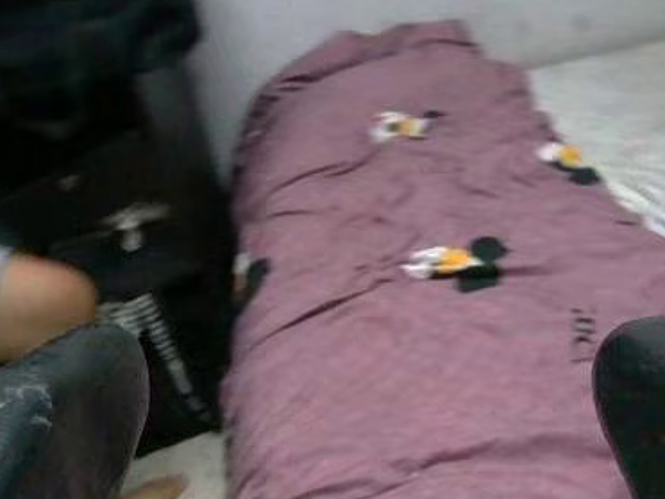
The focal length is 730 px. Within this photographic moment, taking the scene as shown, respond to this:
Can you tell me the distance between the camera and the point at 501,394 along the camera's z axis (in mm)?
632

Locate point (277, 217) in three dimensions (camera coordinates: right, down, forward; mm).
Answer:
(-79, -44, 1054)

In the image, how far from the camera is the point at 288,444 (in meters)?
0.642

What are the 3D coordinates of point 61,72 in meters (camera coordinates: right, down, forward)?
(-0.381, -0.246, 1.047)

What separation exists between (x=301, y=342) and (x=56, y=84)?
0.559m

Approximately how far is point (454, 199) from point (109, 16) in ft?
1.761

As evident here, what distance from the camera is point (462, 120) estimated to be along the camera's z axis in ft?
3.955

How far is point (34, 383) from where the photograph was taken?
0.238 ft

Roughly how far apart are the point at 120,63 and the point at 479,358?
684mm

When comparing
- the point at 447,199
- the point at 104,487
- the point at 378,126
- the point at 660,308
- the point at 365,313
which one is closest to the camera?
the point at 104,487

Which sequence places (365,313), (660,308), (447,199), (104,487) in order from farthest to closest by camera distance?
(447,199), (365,313), (660,308), (104,487)

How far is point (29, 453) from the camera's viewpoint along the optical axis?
6.4 centimetres

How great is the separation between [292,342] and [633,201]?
469 millimetres

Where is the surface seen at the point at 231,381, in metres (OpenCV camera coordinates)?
(-0.114, 0.149, 0.806)

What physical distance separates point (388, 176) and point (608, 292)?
1.396ft

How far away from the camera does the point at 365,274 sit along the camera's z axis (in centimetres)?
86.6

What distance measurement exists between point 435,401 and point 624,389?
1.860ft

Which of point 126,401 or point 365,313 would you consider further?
point 365,313

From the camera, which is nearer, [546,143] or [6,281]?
[6,281]

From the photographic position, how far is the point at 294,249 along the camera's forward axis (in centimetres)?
95.9

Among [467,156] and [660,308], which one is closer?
[660,308]

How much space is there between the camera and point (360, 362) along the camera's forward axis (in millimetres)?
727

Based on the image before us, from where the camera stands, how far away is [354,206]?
3.344ft
